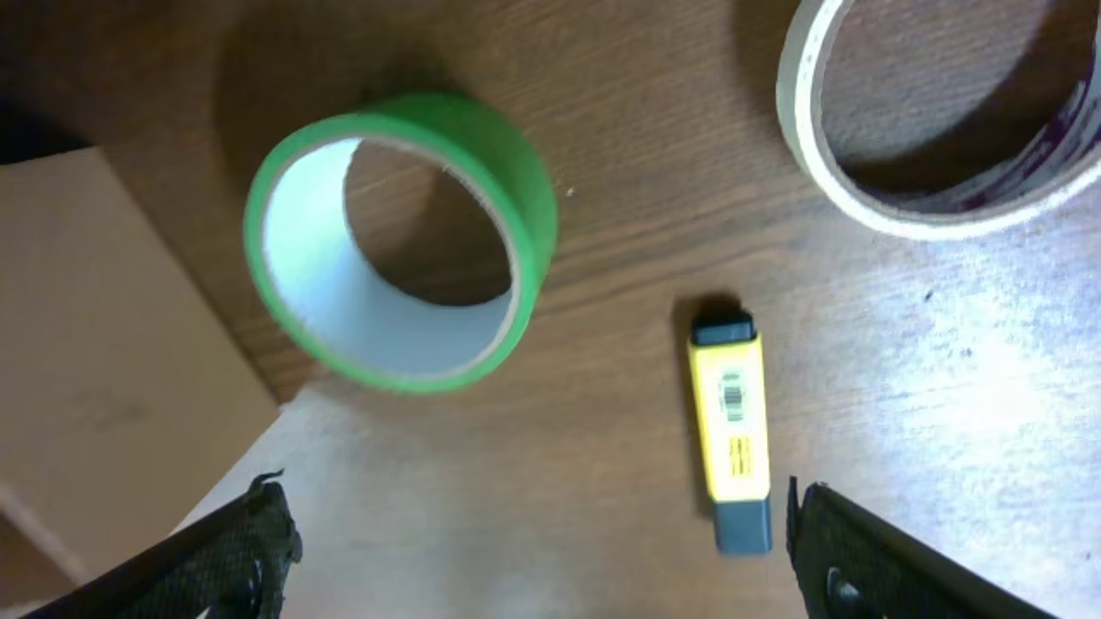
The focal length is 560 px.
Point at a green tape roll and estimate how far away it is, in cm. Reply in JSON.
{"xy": [406, 344], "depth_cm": 20.6}
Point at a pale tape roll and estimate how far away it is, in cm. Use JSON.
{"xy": [1034, 181], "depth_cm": 15.8}
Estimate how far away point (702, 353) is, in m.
0.206
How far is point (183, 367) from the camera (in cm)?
22.8
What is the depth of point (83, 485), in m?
0.183
